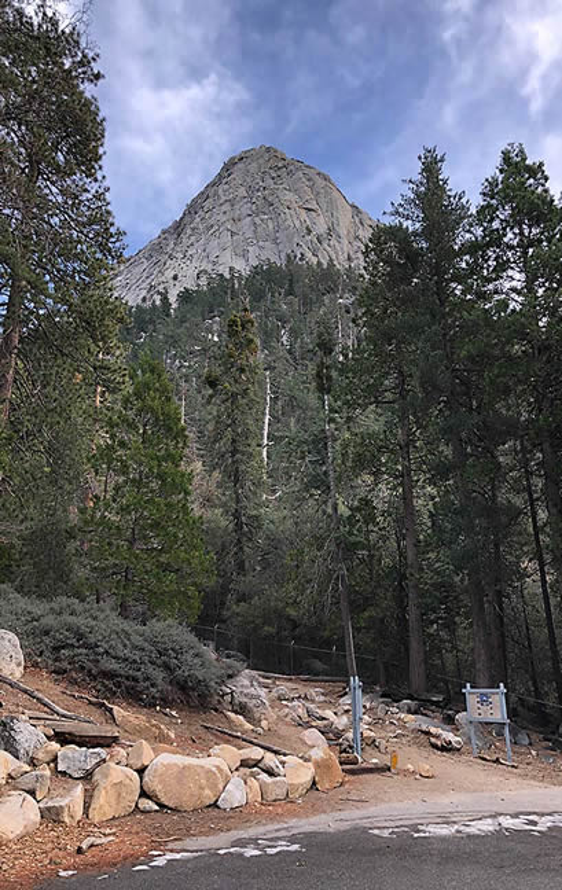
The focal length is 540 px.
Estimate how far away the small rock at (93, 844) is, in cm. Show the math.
Endpoints: (76, 851), (114, 835)
Real size ≈ 31.2 cm
Size in pixels = √((114 − 76)² + (851 − 835)²) = 41 px
Distance from the camera = focal length × real size / size in pixels = 540 × 31.2 / 41 = 410.9 cm
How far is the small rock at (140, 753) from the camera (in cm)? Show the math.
Endpoints: (127, 766), (149, 744)
Real size ≈ 31.6 cm
Size in pixels = √((149 − 127)² + (766 − 744)²) = 31 px
Distance from the camera = focal length × real size / size in pixels = 540 × 31.6 / 31 = 550.5 cm
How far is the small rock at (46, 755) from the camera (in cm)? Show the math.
Endpoints: (33, 765), (59, 745)
Real size ≈ 32.4 cm
Size in pixels = √((59 − 33)² + (765 − 745)²) = 33 px
Distance from the camera = focal length × real size / size in pixels = 540 × 32.4 / 33 = 530.2 cm
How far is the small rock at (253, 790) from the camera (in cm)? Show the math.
Endpoints: (251, 776), (253, 804)
Real size ≈ 31.2 cm
Size in pixels = √((253 − 251)² + (804 − 776)²) = 28 px
Distance from the camera = focal length × real size / size in pixels = 540 × 31.2 / 28 = 601.7 cm
